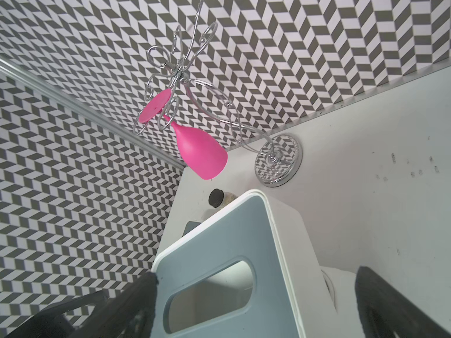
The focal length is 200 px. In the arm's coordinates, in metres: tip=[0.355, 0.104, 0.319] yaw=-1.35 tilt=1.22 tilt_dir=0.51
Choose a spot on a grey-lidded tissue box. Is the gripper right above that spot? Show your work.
Grey-lidded tissue box: pixel (236, 245)
Going straight down, the gripper lands at: (374, 316)
Gap right in the picture ≈ -0.053 m
Gap up in the picture ≈ 0.039 m
Picture right, in the arm's axes = (cos(yaw), sin(yaw)) = (cos(-1.35), sin(-1.35)) = (0.219, -0.976)
Picture up, in the arm's axes = (-sin(yaw), cos(yaw)) = (0.976, 0.219)
Move = gap right * picture right + gap up * picture up = -0.053 * (0.219, -0.976) + 0.039 * (0.976, 0.219) = (0.026, 0.060) m
Target = tip + move = (0.355, 0.104) + (0.026, 0.060) = (0.381, 0.164) m
Distance to move = sqrt(0.026^2 + 0.060^2) = 0.065 m
Lined up (within 0.02 m)? 0.065 >= 0.02, so no
